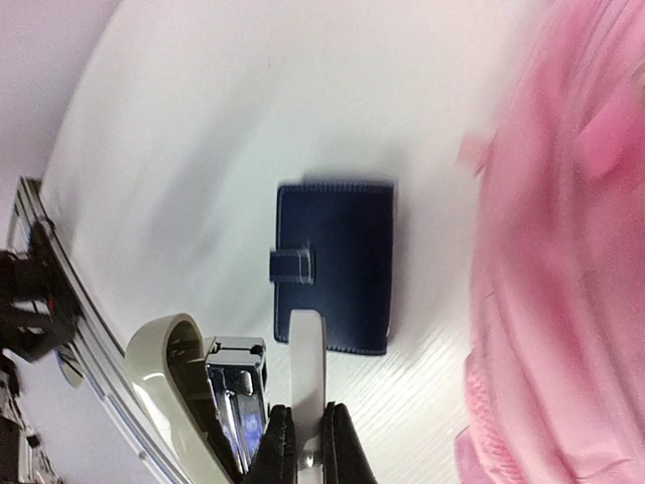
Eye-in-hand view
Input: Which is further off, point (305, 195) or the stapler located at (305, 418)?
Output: point (305, 195)
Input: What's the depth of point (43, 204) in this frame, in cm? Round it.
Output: 44 cm
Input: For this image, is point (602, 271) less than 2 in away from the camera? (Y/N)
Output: N
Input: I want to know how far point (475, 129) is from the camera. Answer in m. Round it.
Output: 0.19 m
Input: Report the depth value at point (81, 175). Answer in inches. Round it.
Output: 15 in
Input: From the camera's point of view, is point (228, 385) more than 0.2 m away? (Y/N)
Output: N
